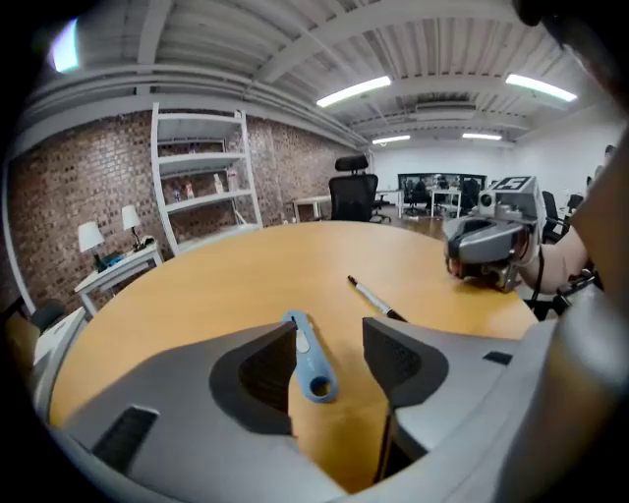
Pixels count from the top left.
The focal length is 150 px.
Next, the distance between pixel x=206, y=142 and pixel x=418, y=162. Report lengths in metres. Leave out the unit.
5.84
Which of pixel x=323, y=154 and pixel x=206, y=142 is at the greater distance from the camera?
pixel x=323, y=154
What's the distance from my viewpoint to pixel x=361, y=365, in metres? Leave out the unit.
0.12
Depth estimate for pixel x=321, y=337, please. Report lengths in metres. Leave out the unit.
0.16
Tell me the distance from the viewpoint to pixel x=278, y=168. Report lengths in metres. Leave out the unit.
2.55
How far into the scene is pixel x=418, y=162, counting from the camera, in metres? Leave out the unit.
4.33
